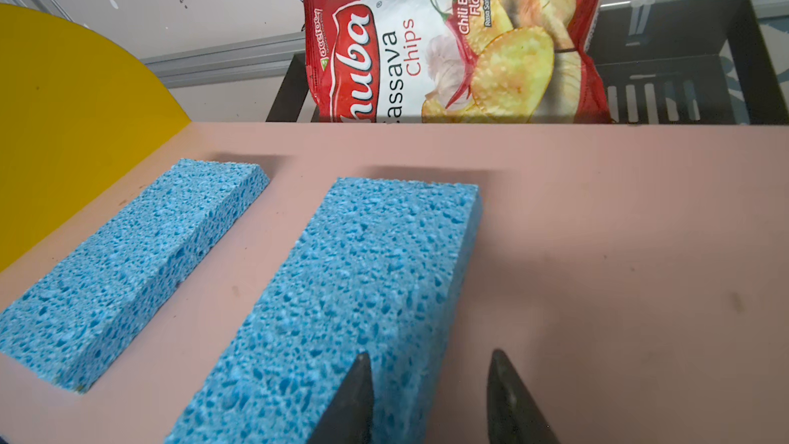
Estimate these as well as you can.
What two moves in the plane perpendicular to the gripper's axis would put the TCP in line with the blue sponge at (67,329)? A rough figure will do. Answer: left 0.16 m, then down 0.04 m
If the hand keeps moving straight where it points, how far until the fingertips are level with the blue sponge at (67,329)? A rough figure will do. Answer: 0.04 m
